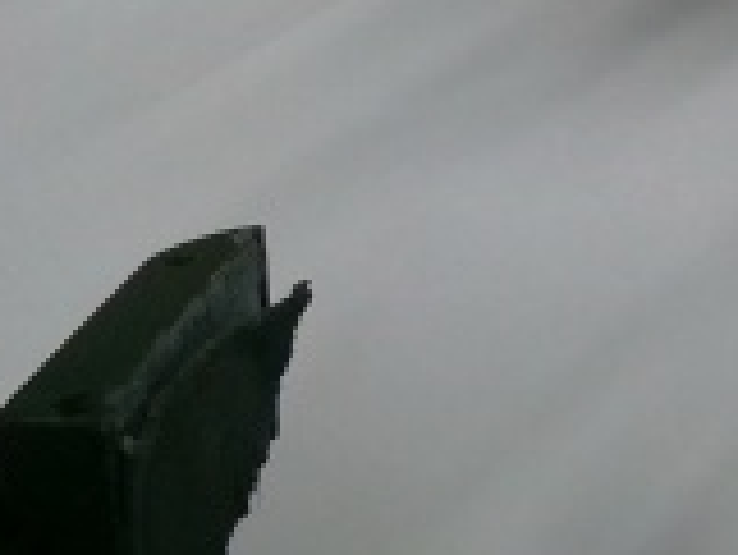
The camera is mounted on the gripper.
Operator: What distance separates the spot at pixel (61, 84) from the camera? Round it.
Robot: 25 cm
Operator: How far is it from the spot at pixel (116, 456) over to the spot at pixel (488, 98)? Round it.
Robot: 19 cm
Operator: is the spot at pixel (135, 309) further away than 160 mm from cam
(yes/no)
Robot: No
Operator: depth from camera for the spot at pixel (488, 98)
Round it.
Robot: 24 cm
